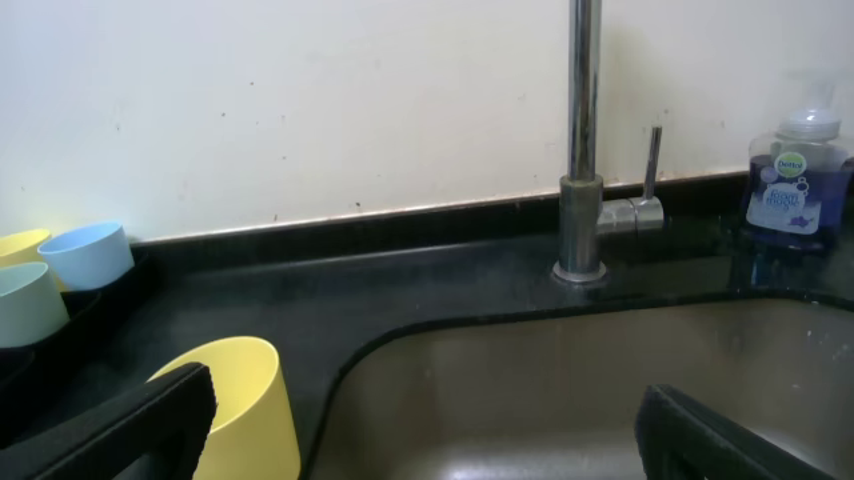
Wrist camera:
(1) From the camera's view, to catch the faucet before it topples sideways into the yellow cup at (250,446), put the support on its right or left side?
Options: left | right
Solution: left
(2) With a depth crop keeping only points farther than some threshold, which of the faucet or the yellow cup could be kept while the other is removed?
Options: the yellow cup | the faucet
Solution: the faucet
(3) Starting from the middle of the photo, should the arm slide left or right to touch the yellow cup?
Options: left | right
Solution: left
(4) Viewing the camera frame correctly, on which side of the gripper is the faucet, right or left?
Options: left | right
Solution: right
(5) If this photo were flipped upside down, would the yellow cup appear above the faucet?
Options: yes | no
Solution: yes
